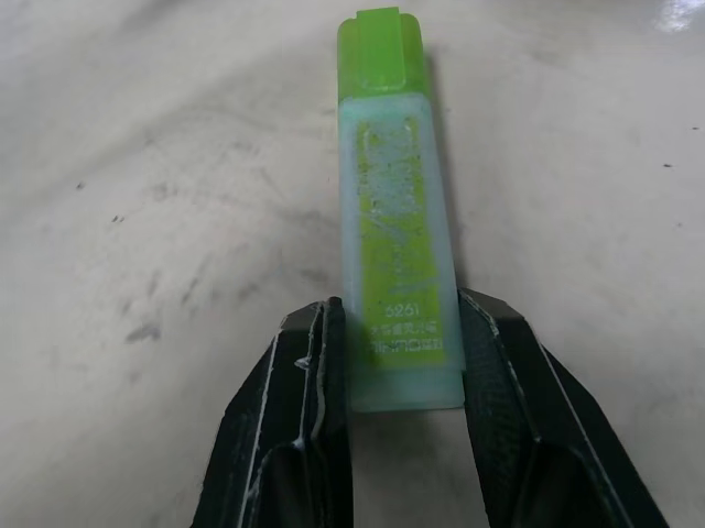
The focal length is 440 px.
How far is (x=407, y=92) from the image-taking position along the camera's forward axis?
109 mm

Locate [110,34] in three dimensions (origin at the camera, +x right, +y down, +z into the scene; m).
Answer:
(-0.085, -0.083, 0.154)

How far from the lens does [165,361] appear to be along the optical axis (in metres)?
0.101

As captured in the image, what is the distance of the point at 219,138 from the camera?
13.0 centimetres

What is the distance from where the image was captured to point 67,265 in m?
0.114

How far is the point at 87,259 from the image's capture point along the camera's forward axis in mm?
115

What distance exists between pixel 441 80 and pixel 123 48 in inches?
4.33

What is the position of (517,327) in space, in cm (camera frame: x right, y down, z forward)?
(2.9, 1.1, 7.4)

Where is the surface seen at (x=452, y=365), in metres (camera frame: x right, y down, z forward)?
(0.020, 0.020, 0.085)

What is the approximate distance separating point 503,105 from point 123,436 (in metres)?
0.129

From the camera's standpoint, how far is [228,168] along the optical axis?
125 millimetres

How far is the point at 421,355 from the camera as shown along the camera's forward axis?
8.5 cm

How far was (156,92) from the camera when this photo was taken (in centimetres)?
14.0

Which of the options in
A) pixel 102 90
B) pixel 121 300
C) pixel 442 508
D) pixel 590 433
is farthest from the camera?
pixel 102 90

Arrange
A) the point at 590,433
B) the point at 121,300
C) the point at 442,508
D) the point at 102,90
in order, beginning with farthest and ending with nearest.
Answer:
the point at 102,90 → the point at 121,300 → the point at 442,508 → the point at 590,433

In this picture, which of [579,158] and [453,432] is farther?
[579,158]

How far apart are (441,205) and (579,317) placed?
40 millimetres

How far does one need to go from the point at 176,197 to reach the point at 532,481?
0.354ft

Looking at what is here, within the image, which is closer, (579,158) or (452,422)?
(452,422)

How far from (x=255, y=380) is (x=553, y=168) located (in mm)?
93

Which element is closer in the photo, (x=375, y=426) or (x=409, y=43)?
(x=375, y=426)

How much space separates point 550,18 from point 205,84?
0.373 feet

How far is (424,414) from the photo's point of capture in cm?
9.1
